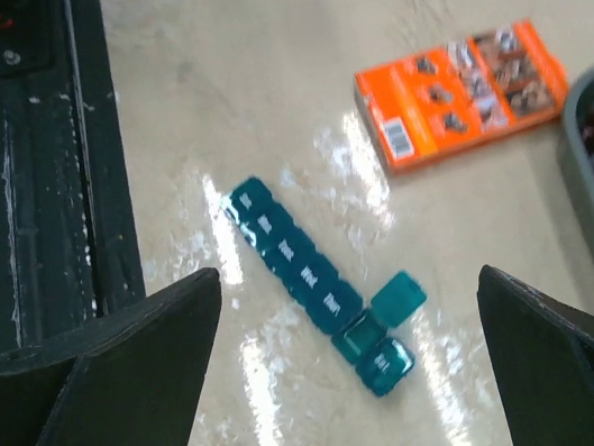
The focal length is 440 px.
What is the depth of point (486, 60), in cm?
39.6
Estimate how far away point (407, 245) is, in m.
0.372
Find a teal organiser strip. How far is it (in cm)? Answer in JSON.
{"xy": [310, 278], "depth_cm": 34.3}
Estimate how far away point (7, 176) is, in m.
0.398
